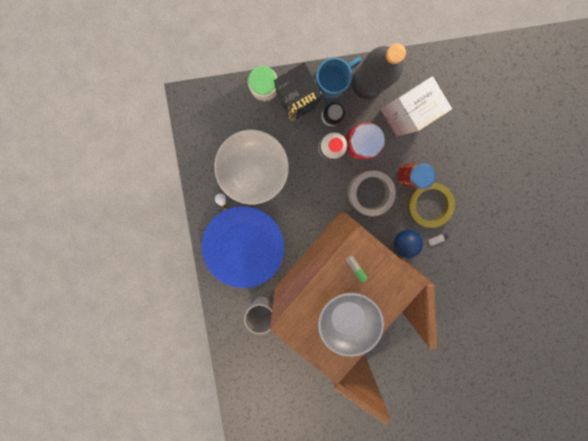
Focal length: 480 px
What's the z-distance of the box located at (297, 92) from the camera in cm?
90.7
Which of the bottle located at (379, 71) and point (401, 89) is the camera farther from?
point (401, 89)
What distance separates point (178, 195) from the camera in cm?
182.0
